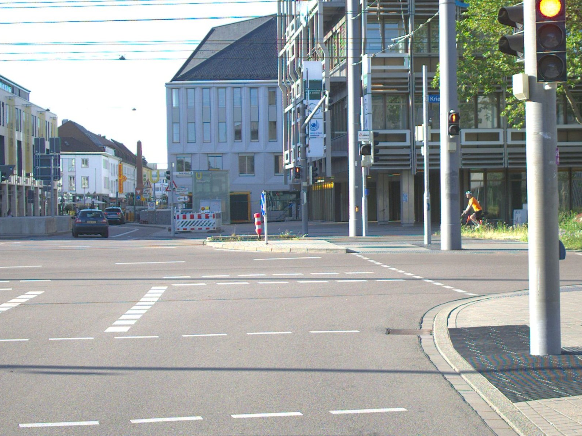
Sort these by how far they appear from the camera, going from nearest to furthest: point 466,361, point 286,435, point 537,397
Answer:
1. point 286,435
2. point 537,397
3. point 466,361

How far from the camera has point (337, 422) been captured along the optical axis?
8.33 meters

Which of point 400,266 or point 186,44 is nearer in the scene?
point 400,266

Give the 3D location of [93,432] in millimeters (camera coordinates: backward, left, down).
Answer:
(-8036, 1274, 1376)

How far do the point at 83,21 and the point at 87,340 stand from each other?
25085 millimetres

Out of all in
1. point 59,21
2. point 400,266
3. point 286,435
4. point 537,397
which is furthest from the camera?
point 59,21

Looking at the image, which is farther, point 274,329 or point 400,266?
point 400,266

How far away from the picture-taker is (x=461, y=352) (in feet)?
39.2

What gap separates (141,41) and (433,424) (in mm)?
26931

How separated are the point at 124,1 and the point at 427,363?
24.5m

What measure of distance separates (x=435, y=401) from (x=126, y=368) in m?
3.06

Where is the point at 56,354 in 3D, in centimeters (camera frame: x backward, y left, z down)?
(-1173, 221, 128)

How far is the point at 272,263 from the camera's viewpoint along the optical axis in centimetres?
2558

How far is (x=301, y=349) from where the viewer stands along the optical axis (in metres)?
12.0

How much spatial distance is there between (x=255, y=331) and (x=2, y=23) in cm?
2521

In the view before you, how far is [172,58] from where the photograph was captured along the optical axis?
122 ft

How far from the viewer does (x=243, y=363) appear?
36.6 ft

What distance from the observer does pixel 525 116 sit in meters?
62.2

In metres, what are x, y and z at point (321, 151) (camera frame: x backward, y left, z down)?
(-66.78, -1.65, -3.53)

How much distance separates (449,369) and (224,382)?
2.08 metres

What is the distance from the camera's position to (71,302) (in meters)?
17.6

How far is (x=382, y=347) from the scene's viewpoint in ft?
40.6

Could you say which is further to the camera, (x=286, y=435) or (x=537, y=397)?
(x=537, y=397)
